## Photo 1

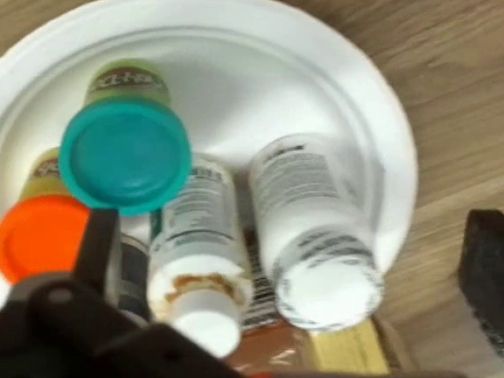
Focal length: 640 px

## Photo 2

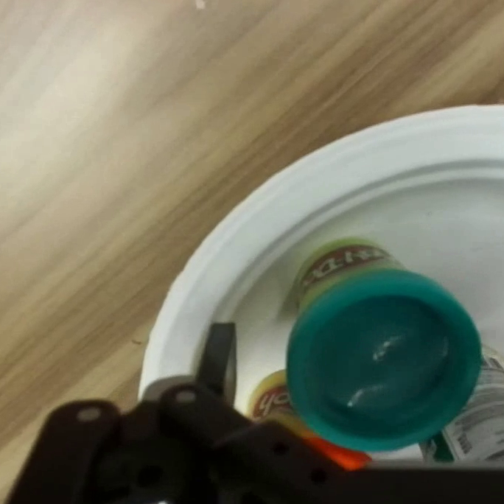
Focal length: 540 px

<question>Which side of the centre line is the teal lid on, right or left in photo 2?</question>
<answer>right</answer>
